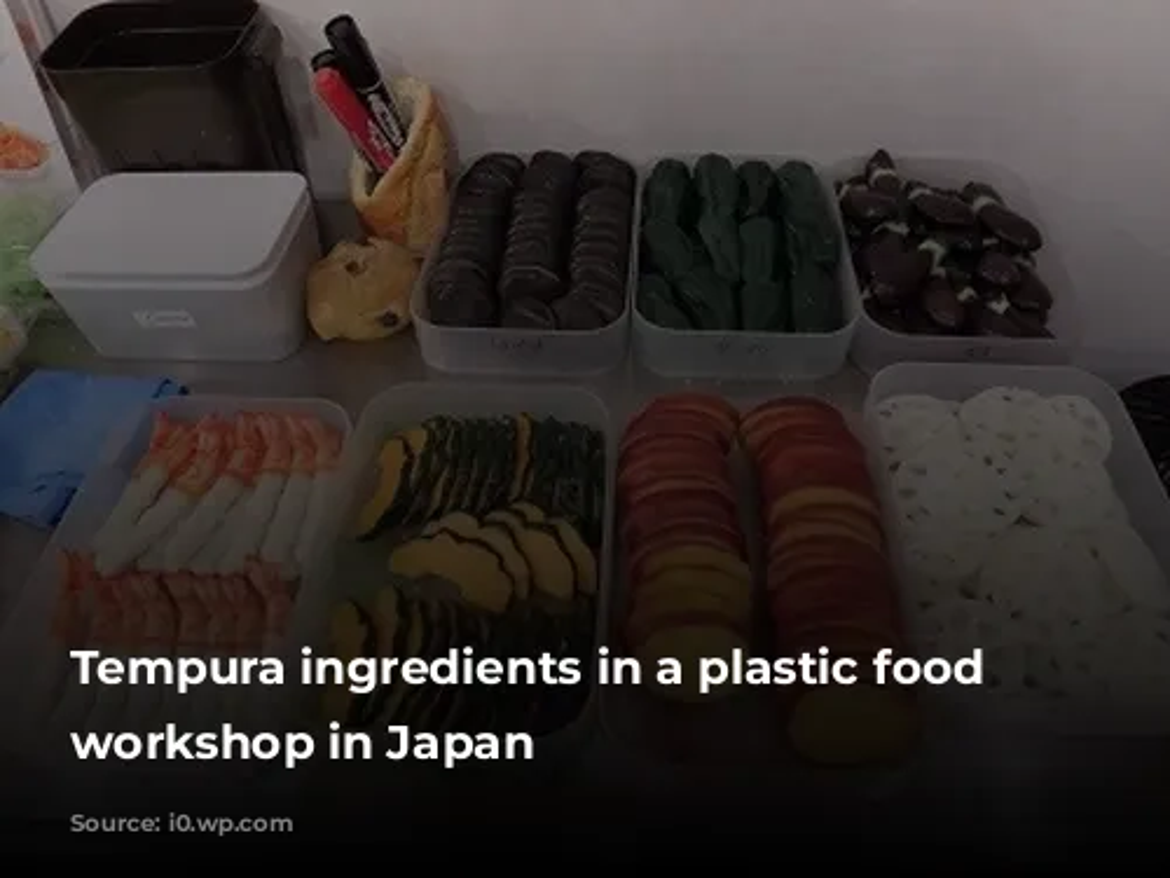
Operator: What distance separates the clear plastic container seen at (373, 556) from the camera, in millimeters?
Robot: 1169mm
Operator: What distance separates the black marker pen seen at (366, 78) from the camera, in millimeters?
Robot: 1285mm
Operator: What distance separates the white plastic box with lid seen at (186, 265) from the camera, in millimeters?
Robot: 1235mm
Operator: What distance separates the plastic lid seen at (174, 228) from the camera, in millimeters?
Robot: 1271mm
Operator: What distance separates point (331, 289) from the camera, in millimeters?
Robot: 1299mm
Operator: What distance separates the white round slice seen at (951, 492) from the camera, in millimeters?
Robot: 1159mm
